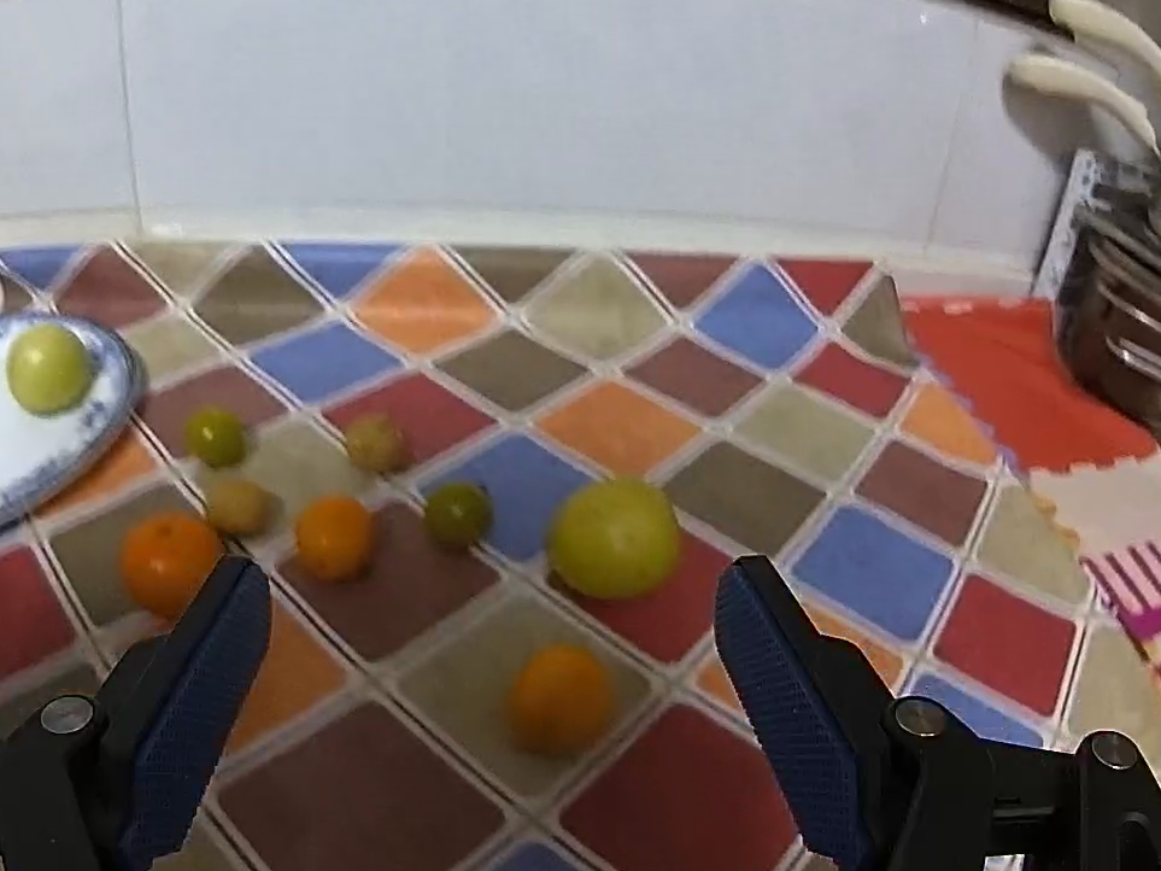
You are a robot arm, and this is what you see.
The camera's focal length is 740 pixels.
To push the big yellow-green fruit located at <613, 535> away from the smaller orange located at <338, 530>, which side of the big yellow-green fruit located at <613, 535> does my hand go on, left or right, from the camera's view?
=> left
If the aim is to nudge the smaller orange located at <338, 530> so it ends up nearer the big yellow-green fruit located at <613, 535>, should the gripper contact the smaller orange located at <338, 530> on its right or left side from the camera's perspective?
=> left
